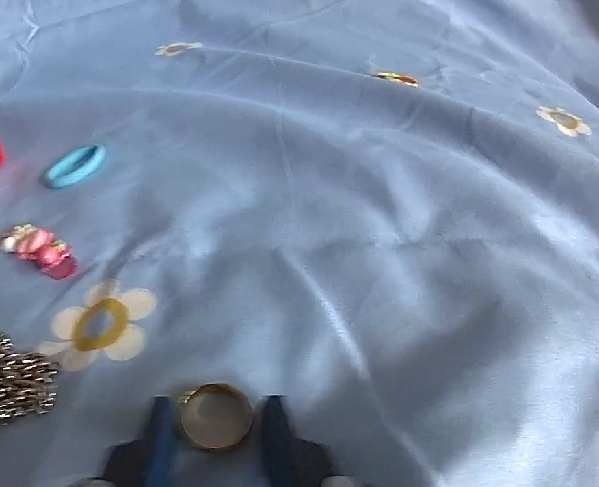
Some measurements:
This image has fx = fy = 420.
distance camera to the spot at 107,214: 7.8 inches.
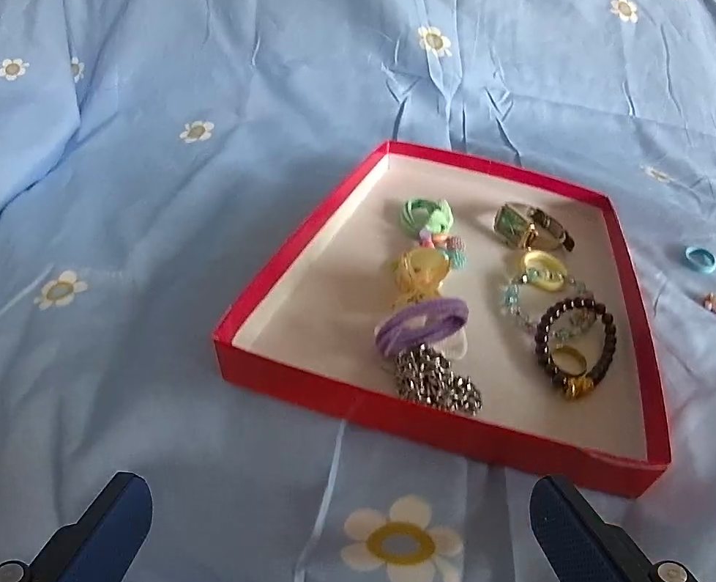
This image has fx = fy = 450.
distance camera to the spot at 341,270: 11.1 inches.
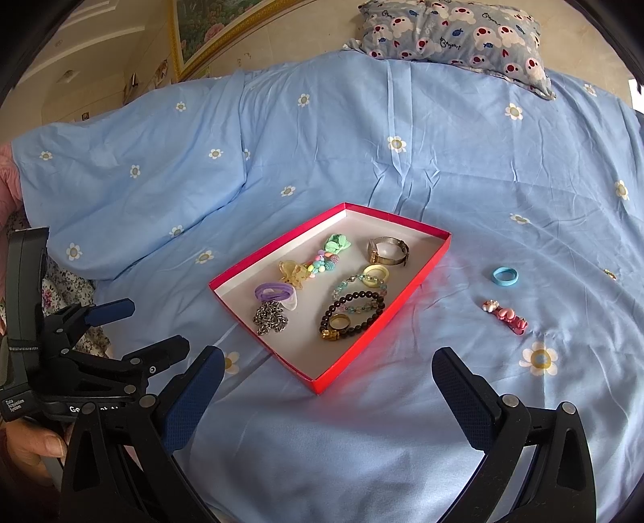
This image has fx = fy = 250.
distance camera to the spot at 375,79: 19.1 inches.
